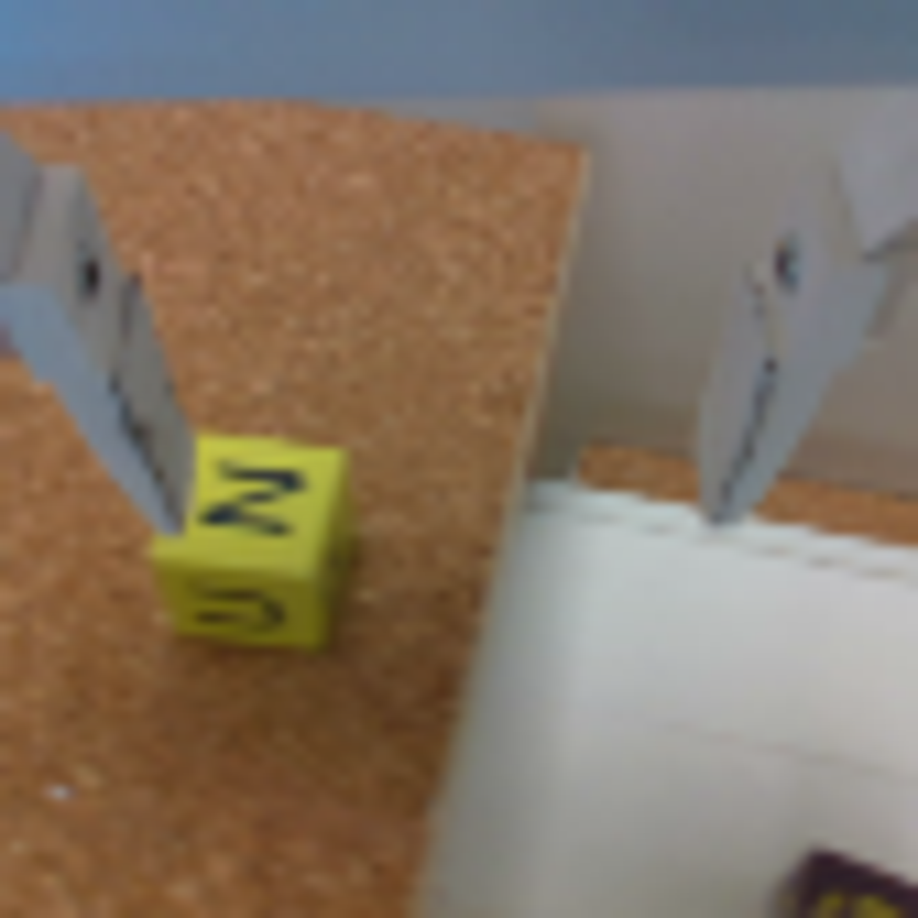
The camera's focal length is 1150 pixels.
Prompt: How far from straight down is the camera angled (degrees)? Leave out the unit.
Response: 35

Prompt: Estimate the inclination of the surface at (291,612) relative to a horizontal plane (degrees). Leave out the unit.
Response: 87

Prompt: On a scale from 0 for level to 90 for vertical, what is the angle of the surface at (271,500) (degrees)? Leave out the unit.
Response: 1

